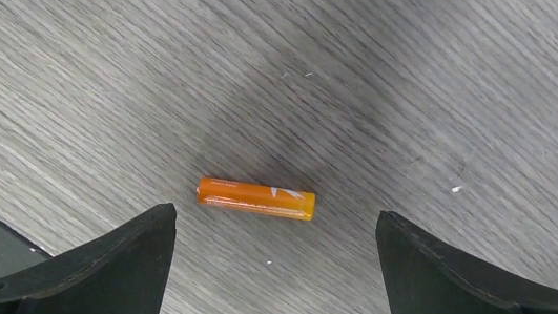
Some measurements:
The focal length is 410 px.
<question>What is the longest measurement of the orange battery @ (x=257, y=199)? Tell me briefly.</question>
<answer>Tip to tip, the orange battery @ (x=257, y=199) measures about 4.2 cm.</answer>
<question>What is the distance between the camera and the orange battery @ (x=257, y=199)? Answer in a sentence.</question>
<answer>The photo places the orange battery @ (x=257, y=199) at a depth of 14.8 cm.</answer>
